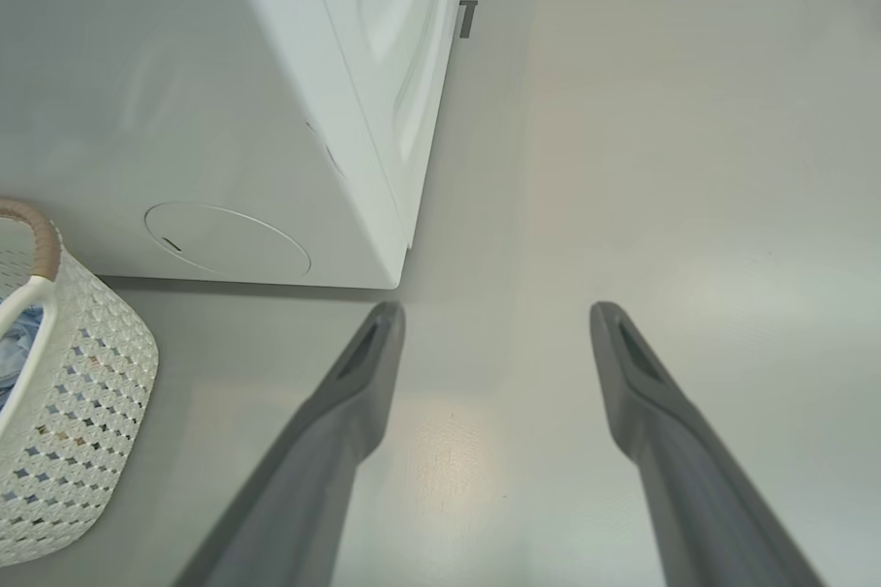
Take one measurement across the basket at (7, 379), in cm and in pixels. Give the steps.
Real size: about 22.3 cm
Edges: (7, 200), (7, 565)
Size in the image = 565 - 200 = 365 px
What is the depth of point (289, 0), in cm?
19.2
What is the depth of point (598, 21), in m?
0.59
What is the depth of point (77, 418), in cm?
28.8
